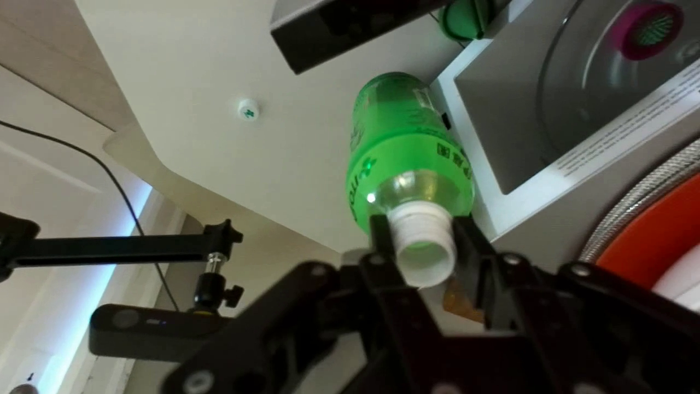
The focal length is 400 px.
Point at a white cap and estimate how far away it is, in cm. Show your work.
Position in the image: (419, 219)
Endpoints: (416, 201), (433, 286)
Apparent size = √((433 - 416)² + (286 - 201)²) = 87 px
Actual size ≈ 3.6 cm
Distance from the camera = focal length × actual size / apparent size = 400 × 3.6 / 87 = 16.6 cm
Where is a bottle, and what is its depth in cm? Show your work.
Position in the image: (409, 184)
Endpoints: (351, 212), (462, 149)
Apparent size = √((462 - 351)² + (212 - 149)²) = 128 px
Actual size ≈ 6.3 cm
Distance from the camera = focal length × actual size / apparent size = 400 × 6.3 / 128 = 19.7 cm
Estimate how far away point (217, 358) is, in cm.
8.6
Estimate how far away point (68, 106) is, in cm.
145.2
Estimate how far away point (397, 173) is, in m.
0.184
